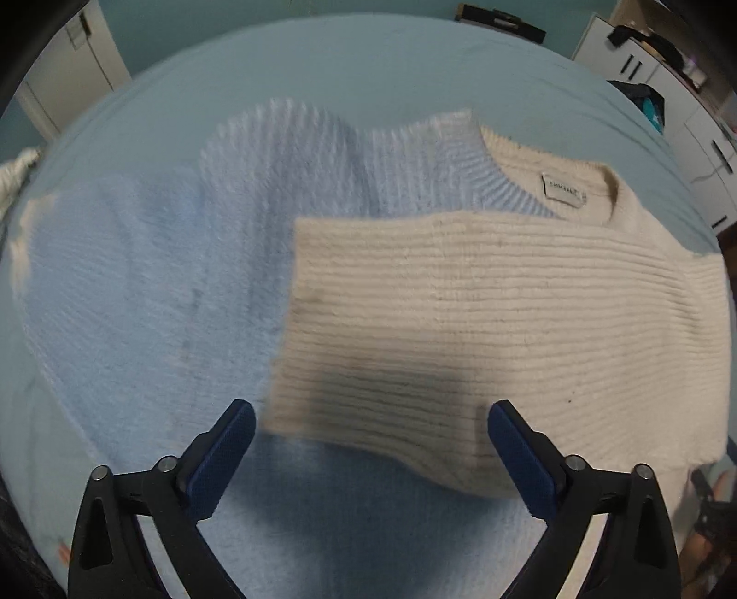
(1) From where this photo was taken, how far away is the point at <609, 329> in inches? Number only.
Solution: 6.1
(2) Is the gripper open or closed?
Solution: The gripper is open, with its two fingers held apart.
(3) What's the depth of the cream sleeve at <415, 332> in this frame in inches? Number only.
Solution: 5.7
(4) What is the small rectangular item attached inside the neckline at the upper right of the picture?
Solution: It is a clothing label.
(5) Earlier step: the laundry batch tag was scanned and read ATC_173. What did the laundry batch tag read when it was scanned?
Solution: ATC_173
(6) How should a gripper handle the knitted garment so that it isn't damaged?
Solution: Grip the fabric gently and lift it slowly so the knit doesn't snag or stretch.
